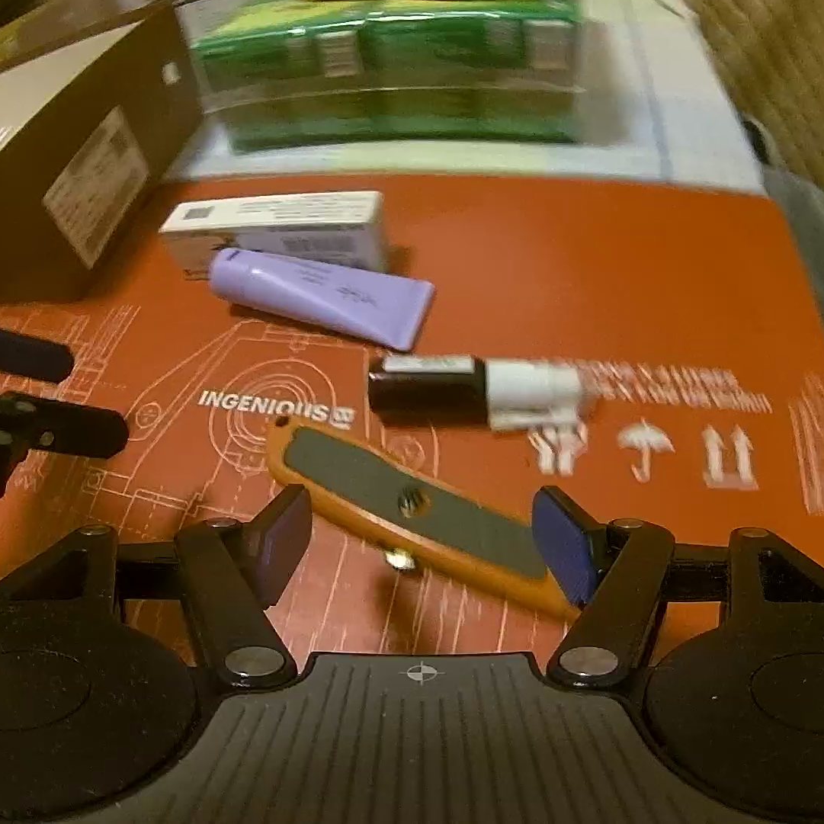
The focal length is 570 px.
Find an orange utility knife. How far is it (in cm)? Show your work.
Position in the image: (369, 495)
Endpoints: (407, 552), (440, 485)
Apparent span = sqrt((440 - 407)**2 + (552 - 485)**2) = 75 px
True span ~ 2.6 cm
Depth = focal length * true span / apparent span = 570 * 2.6 / 75 = 19.8 cm
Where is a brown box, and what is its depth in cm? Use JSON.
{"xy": [13, 185], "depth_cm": 25.2}
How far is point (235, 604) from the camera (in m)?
0.069
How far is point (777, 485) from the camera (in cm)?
19.6
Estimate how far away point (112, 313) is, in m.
0.313
